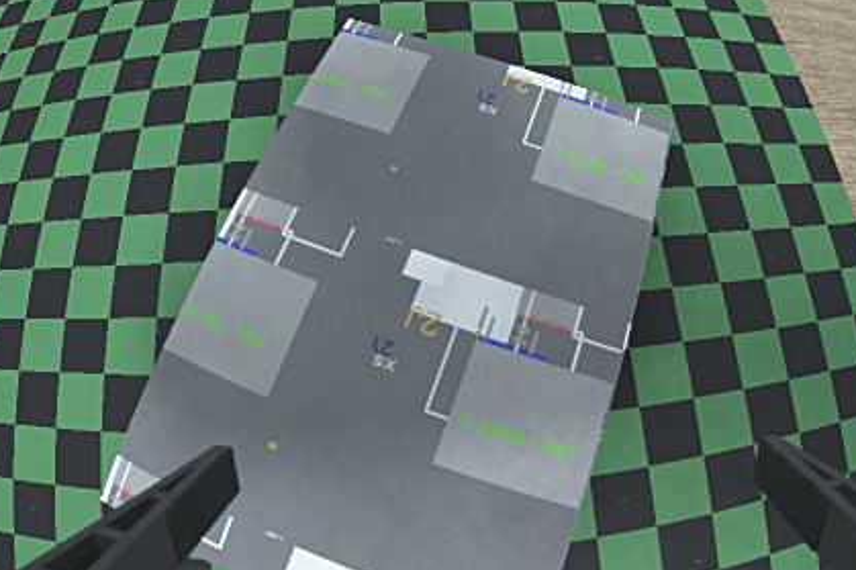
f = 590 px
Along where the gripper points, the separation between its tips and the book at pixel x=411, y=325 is 49 mm.
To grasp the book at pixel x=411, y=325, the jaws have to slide left.
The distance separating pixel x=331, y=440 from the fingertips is 53 mm.
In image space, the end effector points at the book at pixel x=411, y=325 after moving up.
